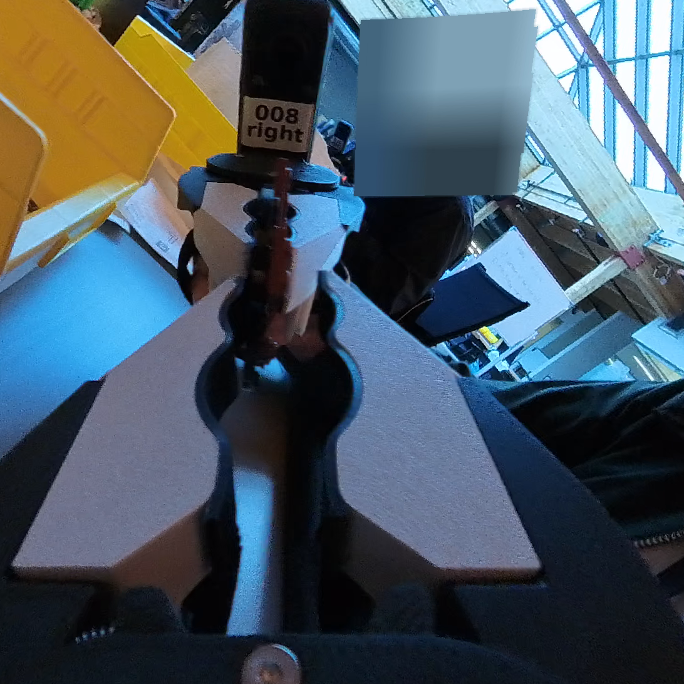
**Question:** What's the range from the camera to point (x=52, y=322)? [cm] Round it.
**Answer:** Its depth is about 25 cm.

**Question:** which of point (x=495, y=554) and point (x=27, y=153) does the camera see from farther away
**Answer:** I'd go with point (x=27, y=153).

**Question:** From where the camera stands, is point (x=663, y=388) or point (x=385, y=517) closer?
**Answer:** Pretty sure it's point (x=385, y=517).

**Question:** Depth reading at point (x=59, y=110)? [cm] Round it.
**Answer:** Roughly 31 cm from the viewpoint.

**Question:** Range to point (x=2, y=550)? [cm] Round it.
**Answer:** I'd say 6 cm.

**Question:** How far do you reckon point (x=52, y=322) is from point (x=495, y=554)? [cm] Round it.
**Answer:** approx 25 cm

